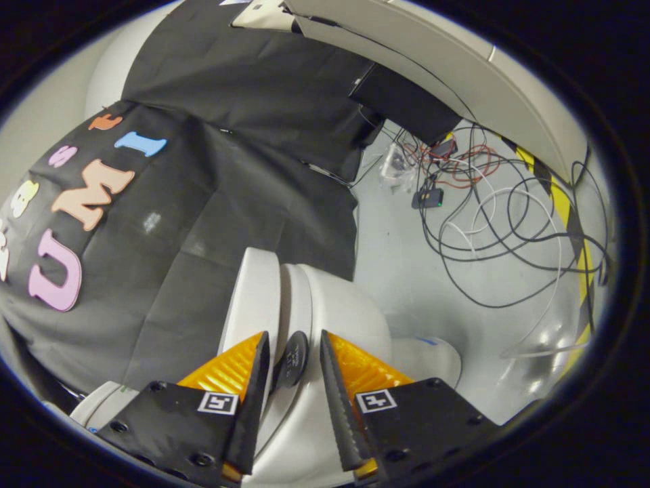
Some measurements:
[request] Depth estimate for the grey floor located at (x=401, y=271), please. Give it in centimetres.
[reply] 60.2cm
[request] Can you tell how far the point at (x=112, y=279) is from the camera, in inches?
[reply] 18.5in
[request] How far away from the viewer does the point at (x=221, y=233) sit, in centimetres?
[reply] 77.3cm
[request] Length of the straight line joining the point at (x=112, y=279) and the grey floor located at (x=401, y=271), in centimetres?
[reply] 92.2cm
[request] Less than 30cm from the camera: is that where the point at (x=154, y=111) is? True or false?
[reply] false
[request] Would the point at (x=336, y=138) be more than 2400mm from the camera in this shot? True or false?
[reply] false
